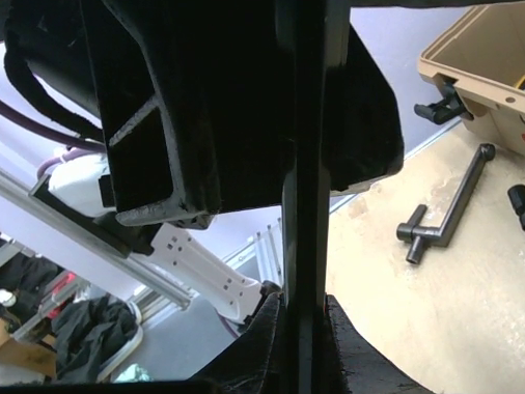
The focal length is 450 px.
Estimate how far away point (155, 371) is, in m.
0.947
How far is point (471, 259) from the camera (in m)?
0.657
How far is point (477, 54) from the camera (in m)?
0.723
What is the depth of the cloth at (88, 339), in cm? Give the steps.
True size ≈ 16.7 cm
Opposite edges: (54, 343), (133, 335)
Size in the image = √((133 − 54)² + (343 − 335)²) = 79 px
Depth = focal length × true size / size in the image = 450 × 16.7 / 79 = 95.1 cm
